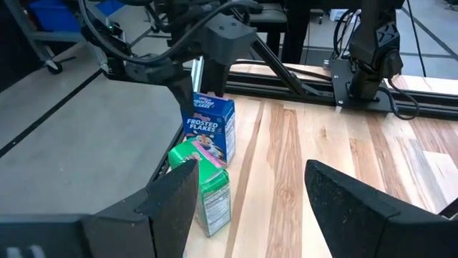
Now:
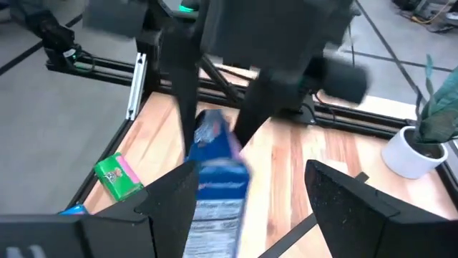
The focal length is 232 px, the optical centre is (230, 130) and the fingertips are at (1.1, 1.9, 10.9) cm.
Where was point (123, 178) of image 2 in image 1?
[203, 162]
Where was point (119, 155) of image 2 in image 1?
[193, 140]
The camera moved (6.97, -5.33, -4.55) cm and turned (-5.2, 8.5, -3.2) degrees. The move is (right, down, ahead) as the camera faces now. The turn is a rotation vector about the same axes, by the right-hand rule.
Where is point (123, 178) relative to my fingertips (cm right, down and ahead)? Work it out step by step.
Match in image 1: (203, 162)
Lens distortion: small
With the camera's turn undone = (203, 162) rotated by (5.2, -8.5, 3.2) degrees = (166, 139)
Parallax in x = 166 - 123 = 43 px
Pixels from centre = 166 - 230 = -64 px
Depth = (focal length × move right - pixels from centre × move ahead) / parallax = (232 × 6.97 - (-64) × (-4.55)) / 43 = (1617.04 - 291.2) / 43 = 1325.84 / 43 = 30.8 cm
Right of the camera ≈ -14.4 cm
Down from the camera ≈ 6.5 cm
From the fingertips = (right, down, depth) - fingertips = (-14.4, 6.5, 30.8) - (1.1, 1.9, 10.9) = (-15.5, 4.6, 19.9) cm
Between the fingers? no
